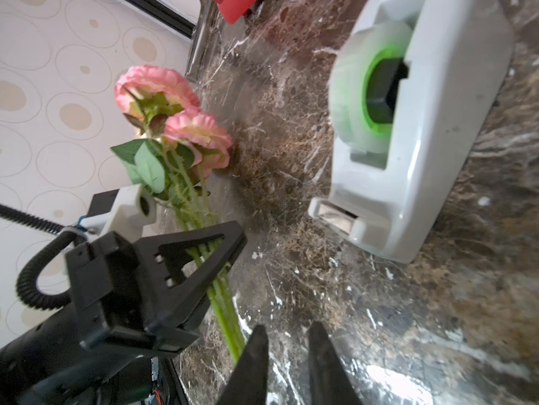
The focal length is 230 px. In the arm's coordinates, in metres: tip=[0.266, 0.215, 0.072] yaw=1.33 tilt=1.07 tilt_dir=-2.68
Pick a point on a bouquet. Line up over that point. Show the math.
Bouquet: pixel (180, 146)
Spot straight below the gripper: (374, 317)
Gap right in the image ~ -0.156 m
Gap up in the image ~ 0.141 m
Image right, in the arm's axes = (cos(yaw), sin(yaw)) = (cos(1.33), sin(1.33)) = (0.238, 0.971)
Image up, in the arm's axes = (-sin(yaw), cos(yaw)) = (-0.971, 0.238)
Move = gap right * image right + gap up * image up = -0.156 * (0.238, 0.971) + 0.141 * (-0.971, 0.238) = (-0.174, -0.118) m
New position = tip + move = (0.266, 0.215) + (-0.174, -0.118) = (0.092, 0.097) m
Length of the move = sqrt((-0.174)**2 + (-0.118)**2) = 0.210 m
Lined up to begin with (within 0.02 m)? 0.210 >= 0.02, so no
